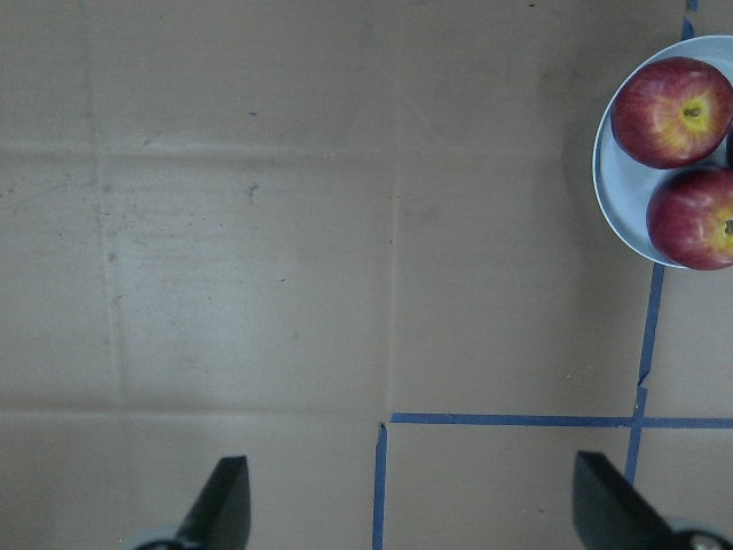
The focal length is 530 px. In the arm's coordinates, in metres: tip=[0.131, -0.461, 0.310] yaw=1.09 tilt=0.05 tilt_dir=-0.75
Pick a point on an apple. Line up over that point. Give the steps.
Apple: at (672, 109)
Where the gripper would land: (388, 290)
Gap right in the image ~ 0.198 m
Gap up in the image ~ 0.138 m
Image right, in the arm's axes = (cos(yaw), sin(yaw)) = (cos(1.09), sin(1.09)) = (0.462, 0.887)
Image up, in the arm's axes = (-sin(yaw), cos(yaw)) = (-0.887, 0.462)
Move = gap right * image right + gap up * image up = 0.198 * (0.462, 0.887) + 0.138 * (-0.887, 0.462) = (-0.031, 0.239) m
New position = tip + move = (0.131, -0.461) + (-0.031, 0.239) = (0.100, -0.222) m
Distance to move = sqrt((-0.031)**2 + 0.239**2) = 0.241 m
Lined up before moving (within 0.02 m)? 0.241 >= 0.02, so no
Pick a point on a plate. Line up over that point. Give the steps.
Plate: at (624, 182)
Where the gripper would land: (388, 290)
Gap right in the image ~ 0.197 m
Gap up in the image ~ 0.090 m
Image right, in the arm's axes = (cos(yaw), sin(yaw)) = (cos(1.09), sin(1.09)) = (0.462, 0.887)
Image up, in the arm's axes = (-sin(yaw), cos(yaw)) = (-0.887, 0.462)
Move = gap right * image right + gap up * image up = 0.197 * (0.462, 0.887) + 0.090 * (-0.887, 0.462) = (0.011, 0.216) m
New position = tip + move = (0.131, -0.461) + (0.011, 0.216) = (0.142, -0.245) m
Distance to move = sqrt(0.011**2 + 0.216**2) = 0.216 m
Lined up before moving (within 0.02 m)? 0.216 >= 0.02, so no
